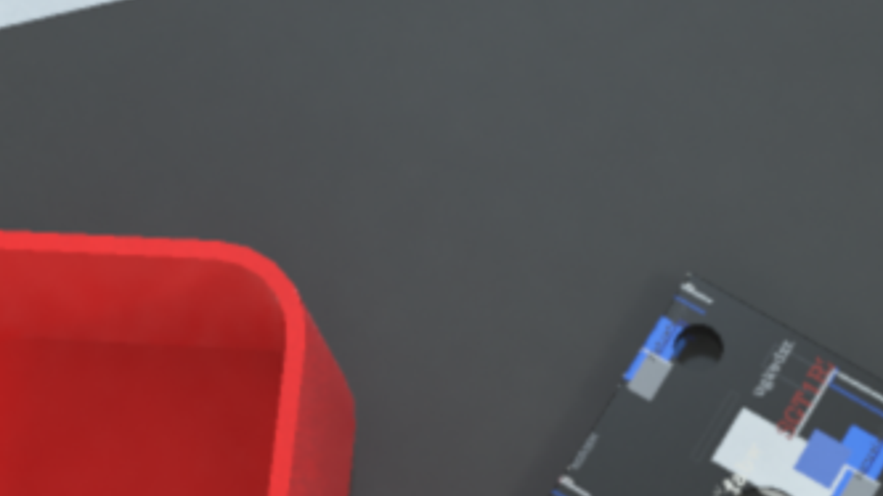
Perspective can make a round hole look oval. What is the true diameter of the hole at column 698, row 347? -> about 0.012 metres
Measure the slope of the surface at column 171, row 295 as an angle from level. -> about 90°
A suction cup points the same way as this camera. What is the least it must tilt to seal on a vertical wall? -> about 69°
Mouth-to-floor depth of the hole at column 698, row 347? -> about 0.009 metres
